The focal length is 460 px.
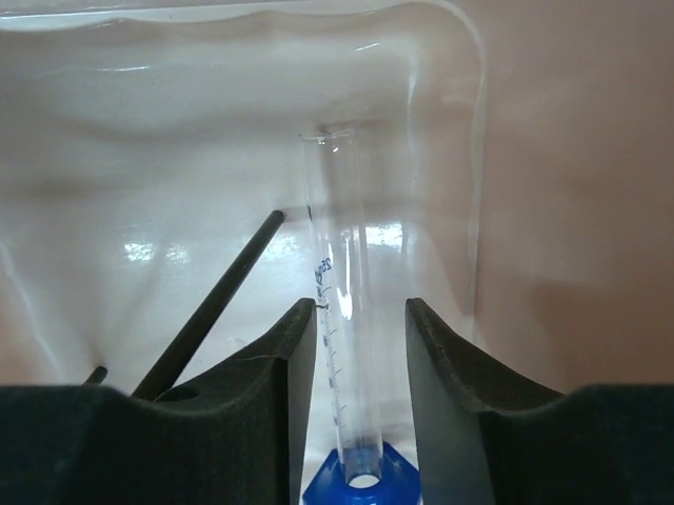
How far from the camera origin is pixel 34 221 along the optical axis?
173 mm

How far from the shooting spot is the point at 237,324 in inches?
7.81

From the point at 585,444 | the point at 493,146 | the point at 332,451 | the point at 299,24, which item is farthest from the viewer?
the point at 332,451

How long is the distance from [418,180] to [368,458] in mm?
130

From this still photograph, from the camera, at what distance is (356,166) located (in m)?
0.172

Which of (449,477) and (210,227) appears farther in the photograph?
(210,227)

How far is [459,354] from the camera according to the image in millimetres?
94

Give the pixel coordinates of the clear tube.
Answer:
[340,263]

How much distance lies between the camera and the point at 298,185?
6.85 inches

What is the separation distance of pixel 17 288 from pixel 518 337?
21.4 centimetres

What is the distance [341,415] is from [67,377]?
12.1cm

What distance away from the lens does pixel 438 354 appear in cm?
9.4

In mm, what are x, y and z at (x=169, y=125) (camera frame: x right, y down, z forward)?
(-58, -44, 162)

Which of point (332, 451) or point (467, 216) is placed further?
point (332, 451)

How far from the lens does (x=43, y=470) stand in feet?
0.106

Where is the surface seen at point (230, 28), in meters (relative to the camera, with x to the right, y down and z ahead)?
(-0.034, -0.072, 0.150)

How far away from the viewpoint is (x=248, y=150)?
16.7 centimetres

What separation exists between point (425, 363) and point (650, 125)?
0.149 meters
